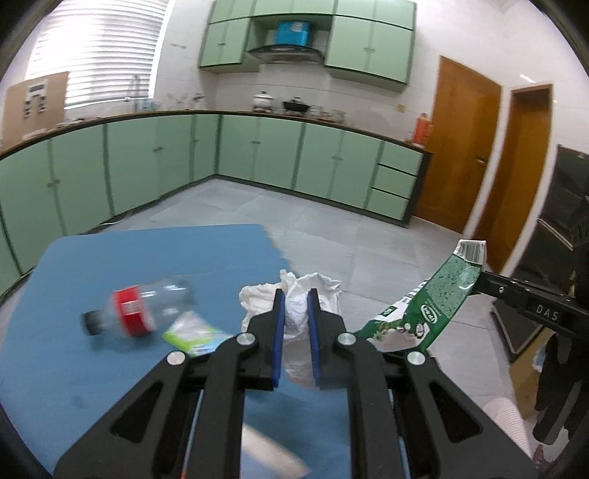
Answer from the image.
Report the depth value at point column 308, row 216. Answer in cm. 186.3 cm
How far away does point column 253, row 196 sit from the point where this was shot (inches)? 82.3 in
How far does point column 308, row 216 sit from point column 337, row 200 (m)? 0.443 m
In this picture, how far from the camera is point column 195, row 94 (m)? 2.129 m
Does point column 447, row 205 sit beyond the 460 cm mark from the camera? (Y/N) N
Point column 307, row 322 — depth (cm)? 11.1 cm
